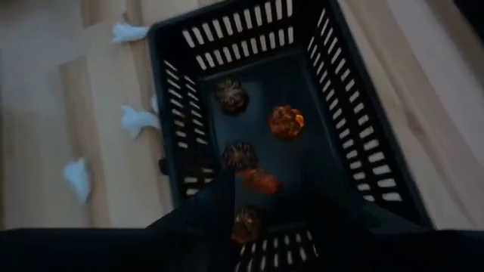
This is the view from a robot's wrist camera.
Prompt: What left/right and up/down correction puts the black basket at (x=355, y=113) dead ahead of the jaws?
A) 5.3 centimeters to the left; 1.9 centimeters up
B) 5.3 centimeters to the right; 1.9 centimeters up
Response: B) 5.3 centimeters to the right; 1.9 centimeters up

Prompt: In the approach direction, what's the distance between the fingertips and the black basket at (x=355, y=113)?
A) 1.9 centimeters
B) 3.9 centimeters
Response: B) 3.9 centimeters

